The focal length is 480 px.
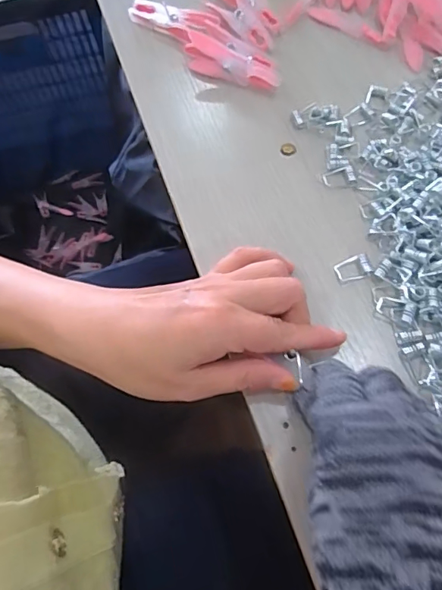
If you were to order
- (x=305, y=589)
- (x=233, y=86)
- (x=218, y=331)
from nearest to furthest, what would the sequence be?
(x=218, y=331)
(x=233, y=86)
(x=305, y=589)

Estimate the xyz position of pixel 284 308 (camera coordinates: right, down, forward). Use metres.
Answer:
(0.037, 0.007, 0.276)

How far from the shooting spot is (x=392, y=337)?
0.301 meters

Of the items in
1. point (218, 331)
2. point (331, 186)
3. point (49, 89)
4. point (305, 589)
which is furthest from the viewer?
point (49, 89)

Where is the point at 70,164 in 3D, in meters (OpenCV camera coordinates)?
(-0.410, -0.356, 1.311)

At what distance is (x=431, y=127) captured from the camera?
34.6 cm

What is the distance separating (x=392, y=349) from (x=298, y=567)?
11.35 inches

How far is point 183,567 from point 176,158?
0.379 metres

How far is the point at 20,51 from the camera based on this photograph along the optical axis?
1.033 meters

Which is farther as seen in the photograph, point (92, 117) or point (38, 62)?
point (92, 117)

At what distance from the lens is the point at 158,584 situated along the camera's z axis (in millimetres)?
473

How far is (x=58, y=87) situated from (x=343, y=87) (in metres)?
0.964

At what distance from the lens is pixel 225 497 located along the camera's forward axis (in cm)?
50.6

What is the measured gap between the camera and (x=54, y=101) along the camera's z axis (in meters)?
1.168

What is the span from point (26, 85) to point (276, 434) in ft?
3.681

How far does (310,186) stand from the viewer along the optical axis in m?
0.345

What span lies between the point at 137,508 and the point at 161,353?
0.297 meters

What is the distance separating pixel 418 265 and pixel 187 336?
156 millimetres

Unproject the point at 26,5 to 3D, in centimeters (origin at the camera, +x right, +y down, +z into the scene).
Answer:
(-39.2, -58.4, 94.9)

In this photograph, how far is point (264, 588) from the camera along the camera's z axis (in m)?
0.473

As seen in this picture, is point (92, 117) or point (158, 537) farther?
point (92, 117)

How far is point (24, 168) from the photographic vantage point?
129.9cm
